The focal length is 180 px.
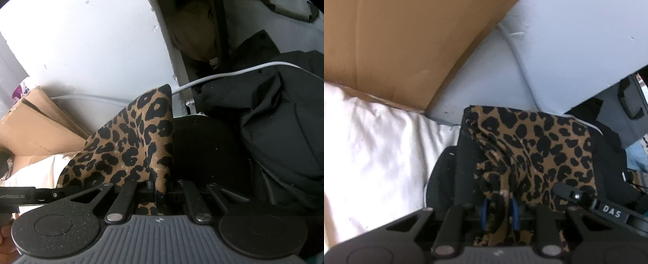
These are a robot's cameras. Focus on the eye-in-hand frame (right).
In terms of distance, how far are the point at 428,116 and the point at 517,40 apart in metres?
0.14

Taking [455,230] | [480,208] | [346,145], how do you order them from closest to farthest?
[455,230] → [480,208] → [346,145]

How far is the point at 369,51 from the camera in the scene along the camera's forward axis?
0.431ft

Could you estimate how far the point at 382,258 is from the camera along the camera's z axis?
0.04m

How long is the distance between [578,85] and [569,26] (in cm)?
7.5

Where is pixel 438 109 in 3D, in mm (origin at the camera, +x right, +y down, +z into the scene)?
(-60, -29, 221)

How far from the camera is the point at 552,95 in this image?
0.654 feet

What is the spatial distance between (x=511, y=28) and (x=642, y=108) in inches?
17.00

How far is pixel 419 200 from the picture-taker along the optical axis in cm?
15.7

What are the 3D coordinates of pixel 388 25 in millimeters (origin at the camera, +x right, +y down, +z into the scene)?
(-80, -88, 113)

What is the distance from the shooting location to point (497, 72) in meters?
0.18

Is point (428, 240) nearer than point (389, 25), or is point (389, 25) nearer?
point (428, 240)

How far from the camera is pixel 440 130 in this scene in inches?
8.61

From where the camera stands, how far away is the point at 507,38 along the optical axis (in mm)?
149

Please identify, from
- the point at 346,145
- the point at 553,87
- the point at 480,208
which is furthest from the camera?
the point at 553,87

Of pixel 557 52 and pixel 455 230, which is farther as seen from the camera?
pixel 557 52

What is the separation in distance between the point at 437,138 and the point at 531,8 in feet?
0.55

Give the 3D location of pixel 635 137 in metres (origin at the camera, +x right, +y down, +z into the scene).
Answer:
(0.430, 0.002, 0.393)

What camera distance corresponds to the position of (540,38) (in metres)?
0.14

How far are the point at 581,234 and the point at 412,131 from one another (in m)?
0.18

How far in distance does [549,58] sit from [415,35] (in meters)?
0.12

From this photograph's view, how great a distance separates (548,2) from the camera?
11.5 centimetres

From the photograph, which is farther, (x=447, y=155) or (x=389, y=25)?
(x=447, y=155)
